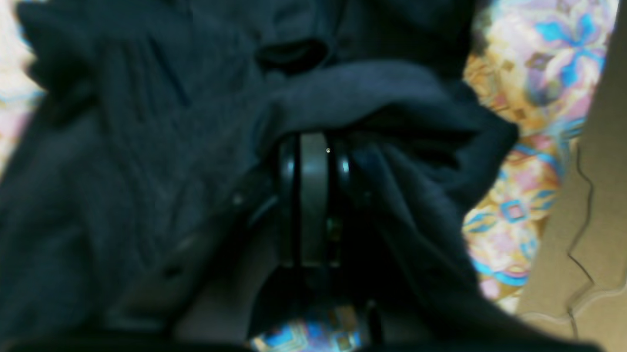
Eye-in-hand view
camera depth of the point at <451, 311>	2.1 in
depth to the point at <508, 185>	7.9 in
3D distance between the point at <539, 313> and the point at <532, 235>	1.8 in
the point at <539, 313> observed depth	7.6 in
depth reading for the point at <555, 77>	8.0 in
the point at <451, 311> ↔ the point at <476, 30> distance	8.4 in
straight-line distance the point at <589, 178> to the point at <508, 185>	2.1 in
the point at <476, 30> distance from viewpoint	8.2 in
